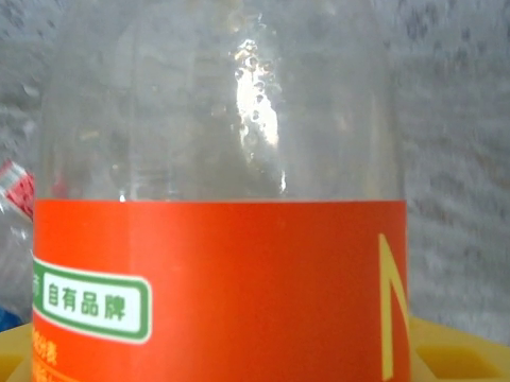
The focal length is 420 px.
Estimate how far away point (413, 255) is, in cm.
38.0
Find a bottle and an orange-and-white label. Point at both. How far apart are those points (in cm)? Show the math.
Bottle: pixel (219, 283), depth: about 4.9 cm
Orange-and-white label: pixel (184, 313), depth: about 4.8 cm
Difference in the image plane: about 0.5 cm
Depth difference = 4.9 - 4.8 = 0.1 cm
Total distance = sqrt(difference in the image plane^2 + depth difference^2) = sqrt(0.5^2 + 0.1^2) = 0.5 cm
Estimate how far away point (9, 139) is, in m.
0.522
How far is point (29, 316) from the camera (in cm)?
38.6
